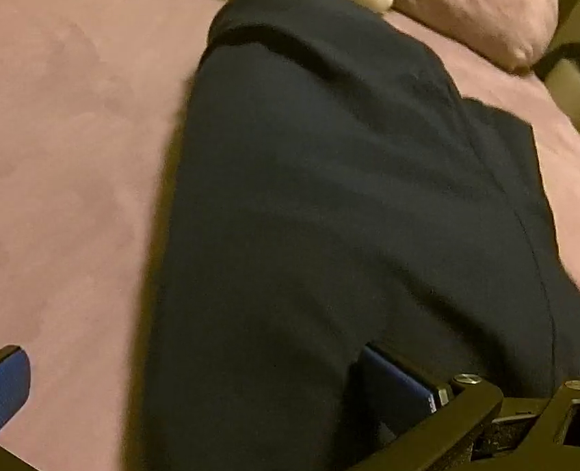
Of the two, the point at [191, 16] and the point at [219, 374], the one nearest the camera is the point at [219, 374].
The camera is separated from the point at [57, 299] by 22.1 cm.
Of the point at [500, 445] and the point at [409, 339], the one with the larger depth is the point at [409, 339].
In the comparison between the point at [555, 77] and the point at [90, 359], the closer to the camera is the point at [90, 359].
